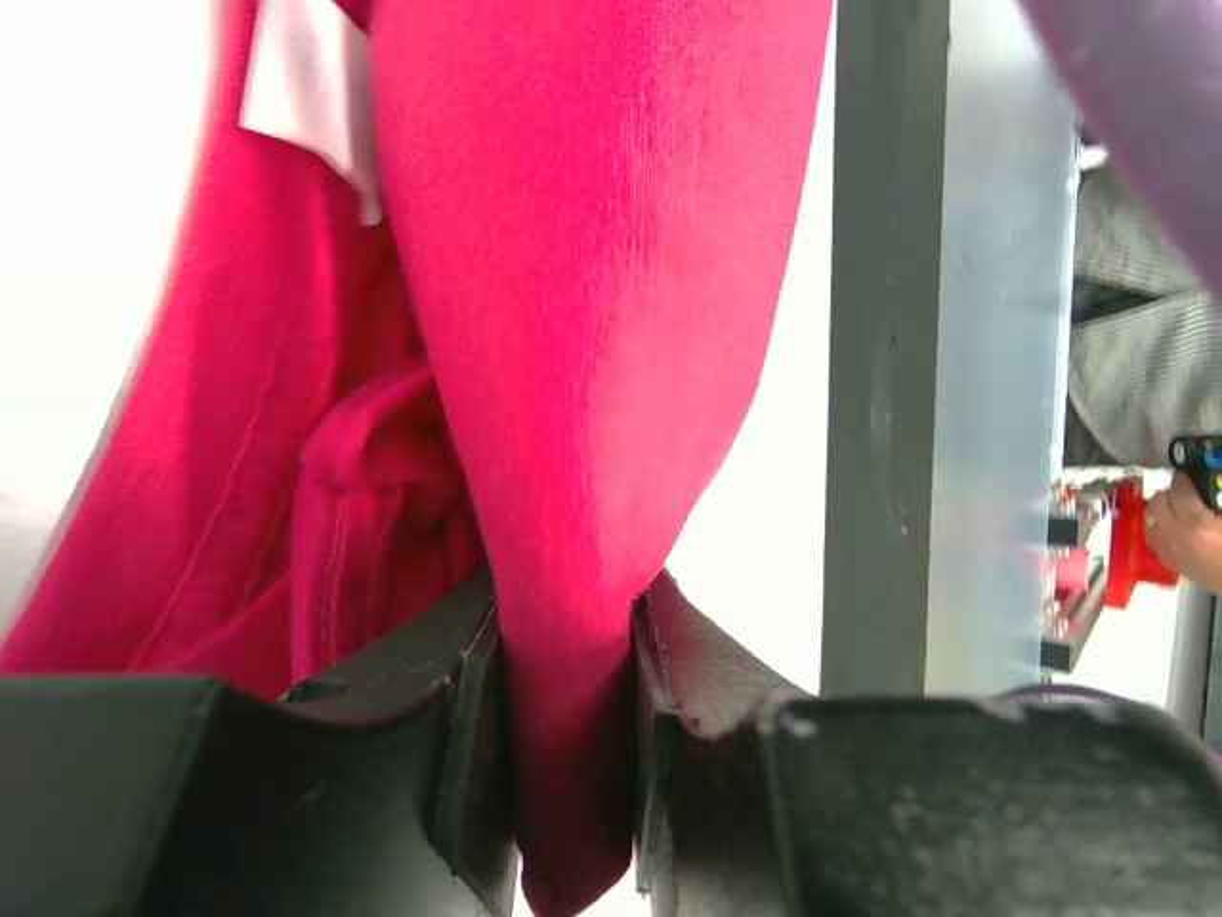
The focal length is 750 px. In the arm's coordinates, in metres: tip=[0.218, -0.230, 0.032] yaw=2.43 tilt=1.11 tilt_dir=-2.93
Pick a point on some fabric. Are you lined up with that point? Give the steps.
Fabric: pixel (596, 161)
Going straight down, the gripper lands at: (509, 540)
Gap right in the picture ~ -0.040 m (as if seen from straight overhead; perspective puts the point's pixel right of the landing spot)
Gap up in the picture ~ 0.059 m
Picture right, in the arm's axes = (cos(yaw), sin(yaw)) = (cos(2.43), sin(2.43)) = (-0.757, 0.653)
Picture up, in the arm's axes = (-sin(yaw), cos(yaw)) = (-0.653, -0.757)
Move = gap right * picture right + gap up * picture up = -0.040 * (-0.757, 0.653) + 0.059 * (-0.653, -0.757) = (-0.008, -0.071) m
Target = tip + move = (0.218, -0.230) + (-0.008, -0.071) = (0.210, -0.301) m
Length of the move = sqrt((-0.008)**2 + (-0.071)**2) = 0.071 m
Lined up (within 0.02 m)? 0.071 >= 0.02, so no
